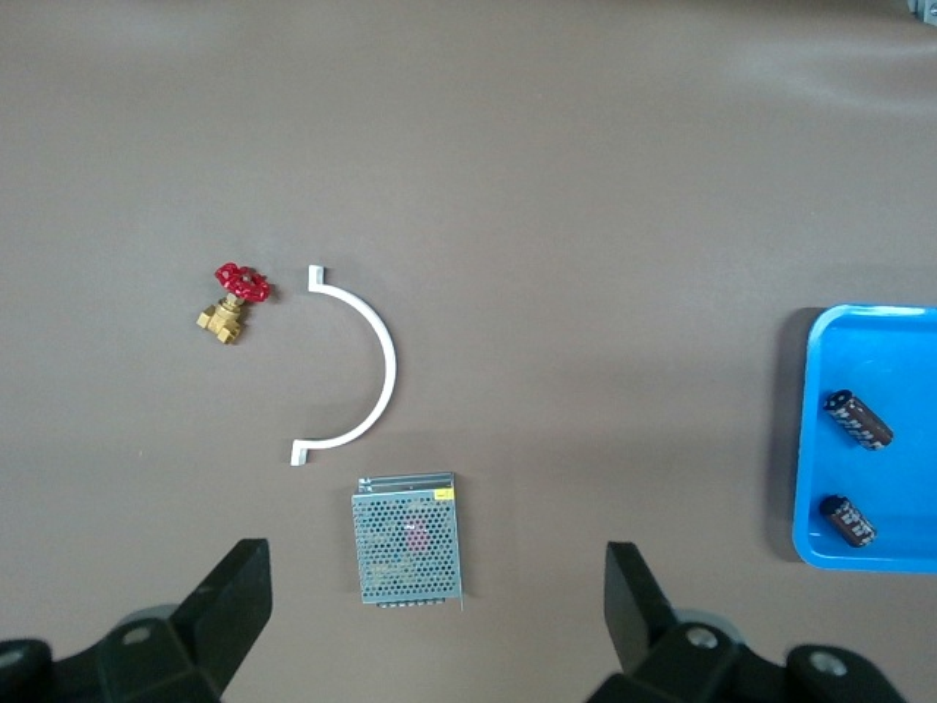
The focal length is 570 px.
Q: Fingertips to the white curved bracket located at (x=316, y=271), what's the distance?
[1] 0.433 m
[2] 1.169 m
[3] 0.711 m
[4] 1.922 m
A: [1] 0.433 m
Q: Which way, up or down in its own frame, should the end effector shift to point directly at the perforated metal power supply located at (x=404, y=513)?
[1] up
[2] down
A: [2] down
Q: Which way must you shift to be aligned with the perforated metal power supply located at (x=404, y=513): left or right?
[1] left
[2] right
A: [1] left
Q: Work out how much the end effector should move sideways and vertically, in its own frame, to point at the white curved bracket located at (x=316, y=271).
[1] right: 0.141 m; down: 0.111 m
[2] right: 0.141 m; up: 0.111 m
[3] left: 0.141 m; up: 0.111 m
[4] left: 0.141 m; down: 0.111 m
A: [3] left: 0.141 m; up: 0.111 m
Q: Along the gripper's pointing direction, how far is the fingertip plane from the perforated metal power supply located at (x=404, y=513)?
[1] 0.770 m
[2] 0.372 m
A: [2] 0.372 m
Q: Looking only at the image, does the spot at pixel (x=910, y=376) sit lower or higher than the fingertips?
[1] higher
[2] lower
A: [1] higher
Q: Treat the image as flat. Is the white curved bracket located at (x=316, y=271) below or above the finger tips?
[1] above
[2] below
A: [1] above
